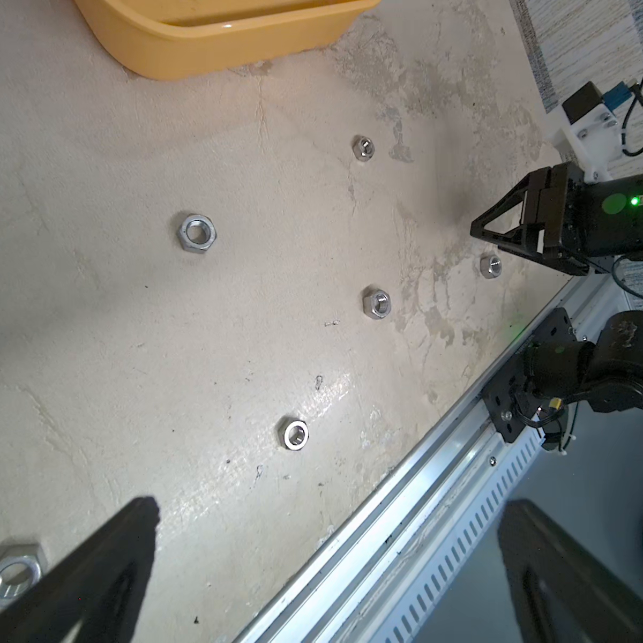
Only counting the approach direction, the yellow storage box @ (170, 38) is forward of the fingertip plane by 0.18 meters.
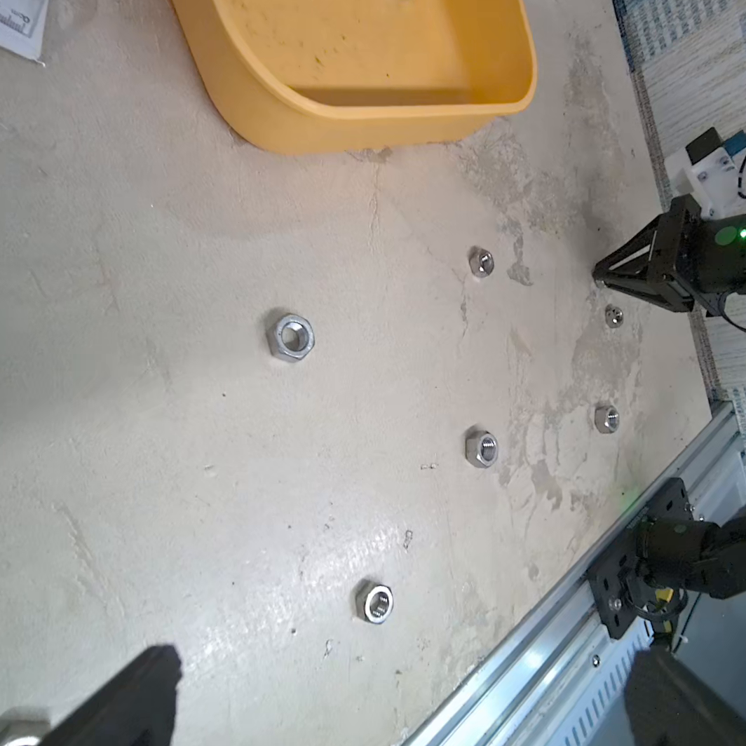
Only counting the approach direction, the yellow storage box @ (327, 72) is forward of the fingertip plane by 0.30 meters.
